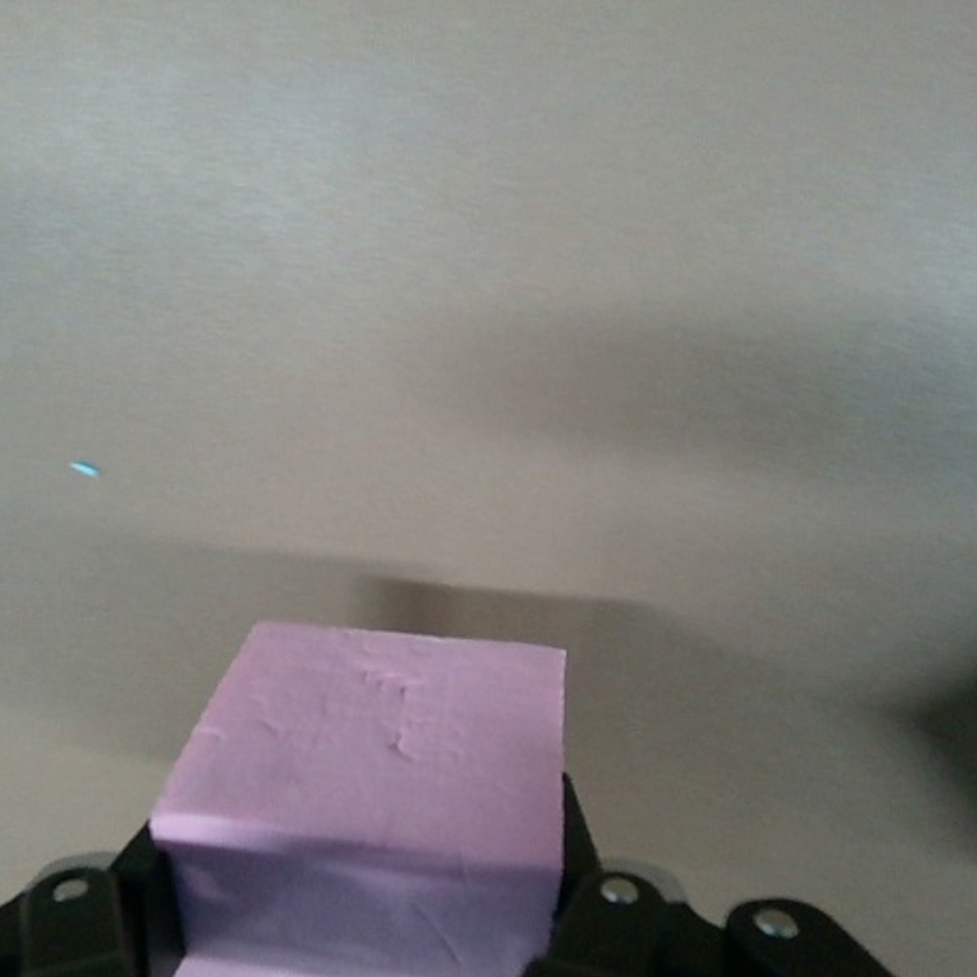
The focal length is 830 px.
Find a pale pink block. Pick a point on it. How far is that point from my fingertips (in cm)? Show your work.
Where the fingertips would meet: at (375, 835), depth ≈ 16.4 cm
Pale pink block: at (358, 817), depth ≈ 12.2 cm
Forward = object depth − fingertip depth = 12.2 − 16.4 = -4.2 cm
Right of the fingertips ≈ 0.0 cm
Down from the fingertips ≈ -1.9 cm
Straight-line distance = √(forward² + right² + down²) = √((-4.2)² + 0.0² + (-1.9)²) = 4.6 cm
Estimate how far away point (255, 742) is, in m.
0.14
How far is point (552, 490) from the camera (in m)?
0.21
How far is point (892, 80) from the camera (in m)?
0.17
